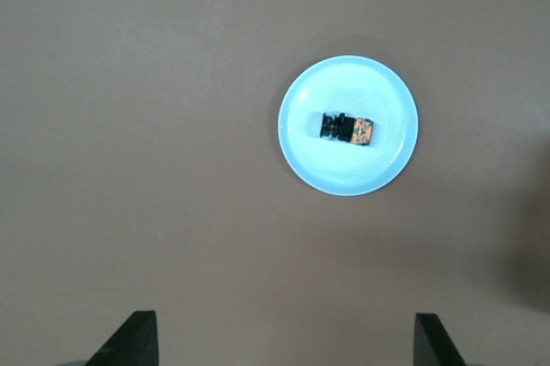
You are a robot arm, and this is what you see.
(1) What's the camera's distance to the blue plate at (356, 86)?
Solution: About 58.5 cm.
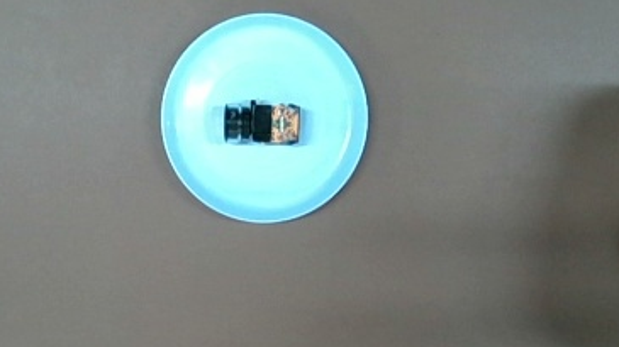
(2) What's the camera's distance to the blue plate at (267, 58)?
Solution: About 59.2 cm.
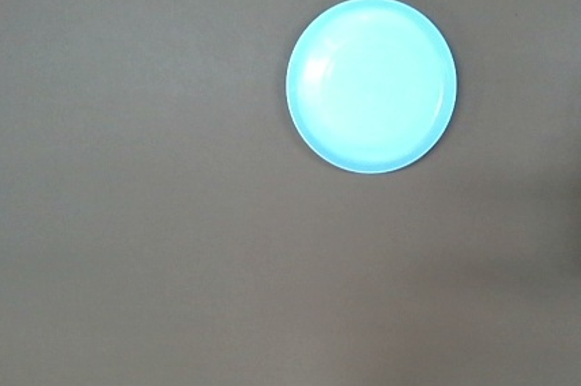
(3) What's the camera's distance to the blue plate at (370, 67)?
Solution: About 57.9 cm.
